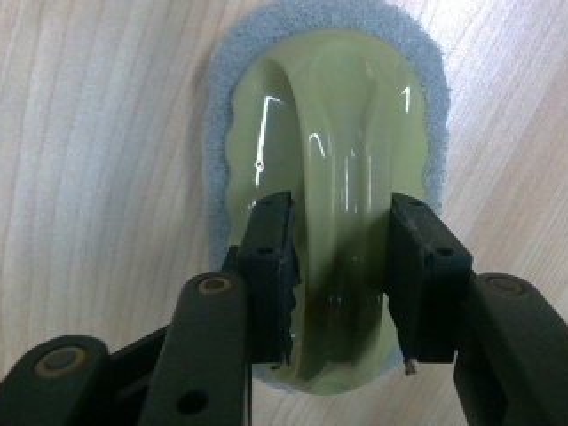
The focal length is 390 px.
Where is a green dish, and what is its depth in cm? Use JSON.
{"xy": [325, 137], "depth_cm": 9.4}
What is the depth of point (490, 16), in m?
0.136
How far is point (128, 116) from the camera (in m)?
0.137
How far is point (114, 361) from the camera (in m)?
0.062
